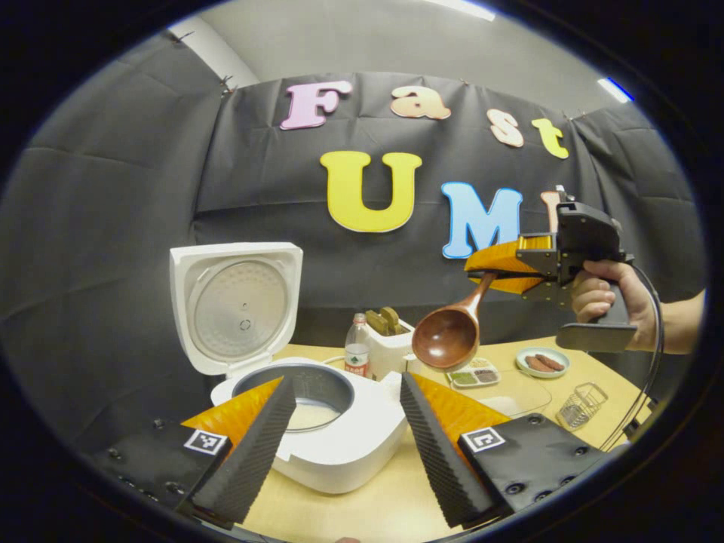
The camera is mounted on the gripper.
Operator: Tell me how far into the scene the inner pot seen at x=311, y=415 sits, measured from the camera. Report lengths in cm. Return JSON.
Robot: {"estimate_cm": 44.1}
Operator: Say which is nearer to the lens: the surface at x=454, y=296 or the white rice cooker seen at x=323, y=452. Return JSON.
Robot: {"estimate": "white rice cooker seen at x=323, y=452"}
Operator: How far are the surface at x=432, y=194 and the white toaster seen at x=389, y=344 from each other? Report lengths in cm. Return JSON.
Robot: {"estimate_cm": 60.9}
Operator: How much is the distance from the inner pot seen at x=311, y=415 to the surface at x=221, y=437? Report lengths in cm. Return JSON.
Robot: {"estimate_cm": 48.4}
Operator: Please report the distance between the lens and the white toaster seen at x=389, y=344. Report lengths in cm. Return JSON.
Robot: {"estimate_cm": 59.7}
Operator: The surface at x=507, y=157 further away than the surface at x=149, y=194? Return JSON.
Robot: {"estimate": true}
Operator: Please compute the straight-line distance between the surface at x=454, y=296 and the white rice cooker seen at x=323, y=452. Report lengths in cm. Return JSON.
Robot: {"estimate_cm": 78.1}
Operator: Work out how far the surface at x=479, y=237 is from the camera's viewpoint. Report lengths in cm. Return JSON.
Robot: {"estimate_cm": 83.6}
